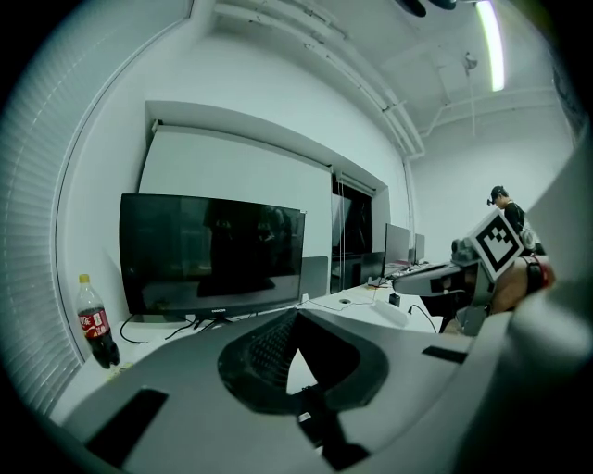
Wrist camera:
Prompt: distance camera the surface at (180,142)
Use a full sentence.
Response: The surface at (180,142) appears at a camera distance of 56.1 cm.

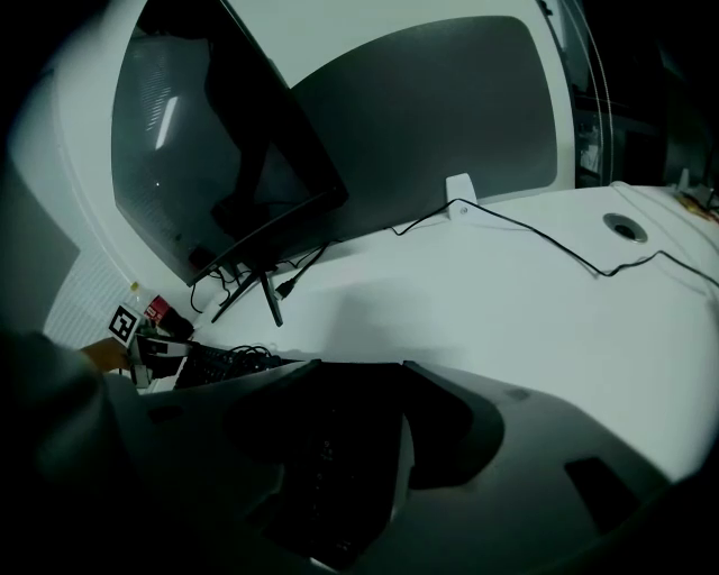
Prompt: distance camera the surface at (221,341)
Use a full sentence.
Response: The surface at (221,341) appears at a camera distance of 27.2 cm.

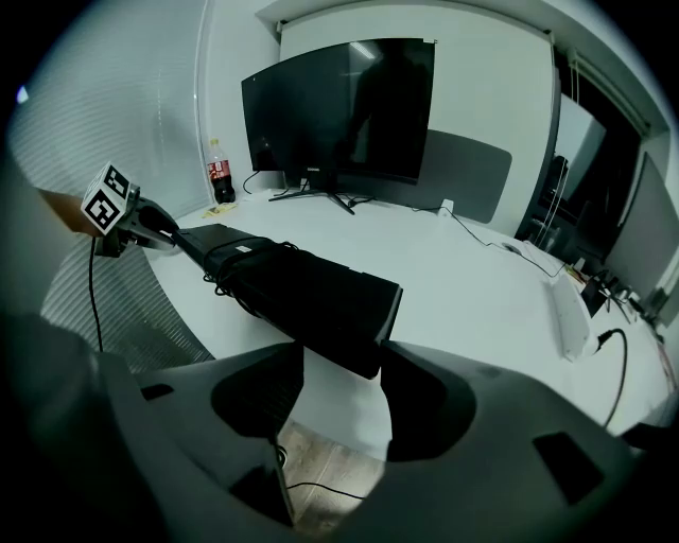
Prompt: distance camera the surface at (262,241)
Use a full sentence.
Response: The surface at (262,241) appears at a camera distance of 18.9 cm.

